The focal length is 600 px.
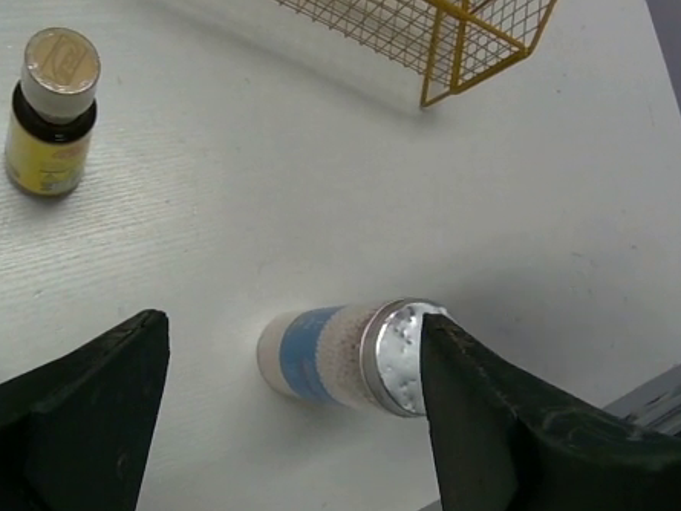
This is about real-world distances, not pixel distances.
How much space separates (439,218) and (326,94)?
137 millimetres

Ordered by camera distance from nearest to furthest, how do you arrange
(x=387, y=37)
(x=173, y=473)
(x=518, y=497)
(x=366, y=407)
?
(x=518, y=497), (x=366, y=407), (x=173, y=473), (x=387, y=37)

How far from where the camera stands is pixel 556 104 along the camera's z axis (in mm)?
595

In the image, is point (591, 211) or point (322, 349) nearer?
point (322, 349)

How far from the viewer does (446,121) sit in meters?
0.522

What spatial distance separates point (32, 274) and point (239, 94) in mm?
188

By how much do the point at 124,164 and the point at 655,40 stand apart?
617 mm

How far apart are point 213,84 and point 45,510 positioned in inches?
14.90

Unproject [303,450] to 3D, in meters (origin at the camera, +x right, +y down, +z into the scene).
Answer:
(-0.026, 0.135, 0.415)

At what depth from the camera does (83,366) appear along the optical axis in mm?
101

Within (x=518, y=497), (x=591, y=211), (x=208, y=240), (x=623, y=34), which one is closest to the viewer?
(x=518, y=497)

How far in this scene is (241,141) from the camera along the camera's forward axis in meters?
0.425

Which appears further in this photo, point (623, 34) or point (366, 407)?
point (623, 34)

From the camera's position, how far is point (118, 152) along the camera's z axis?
15.03 inches

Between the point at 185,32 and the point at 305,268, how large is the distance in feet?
0.611

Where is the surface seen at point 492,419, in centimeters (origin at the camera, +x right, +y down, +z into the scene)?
(2.2, 2.4, 8.9)

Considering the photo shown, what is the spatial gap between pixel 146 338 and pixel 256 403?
0.948 feet

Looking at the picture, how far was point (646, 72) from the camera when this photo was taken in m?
0.677

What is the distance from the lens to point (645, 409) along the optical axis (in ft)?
1.963

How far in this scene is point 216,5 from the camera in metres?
0.431

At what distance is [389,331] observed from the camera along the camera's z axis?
28.7cm

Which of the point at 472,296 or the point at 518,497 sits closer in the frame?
the point at 518,497

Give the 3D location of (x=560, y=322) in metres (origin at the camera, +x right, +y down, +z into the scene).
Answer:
(0.200, 0.060, 0.554)
